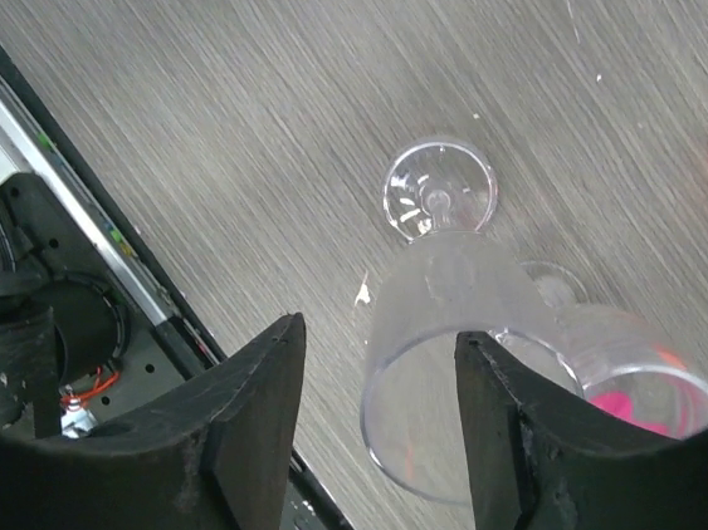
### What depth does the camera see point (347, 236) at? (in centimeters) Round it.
34

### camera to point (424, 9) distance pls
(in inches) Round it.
12

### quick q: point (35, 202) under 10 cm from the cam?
Nope

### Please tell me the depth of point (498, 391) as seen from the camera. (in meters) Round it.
0.09

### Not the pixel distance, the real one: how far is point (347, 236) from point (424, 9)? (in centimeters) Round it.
14

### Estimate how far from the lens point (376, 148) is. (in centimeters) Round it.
33

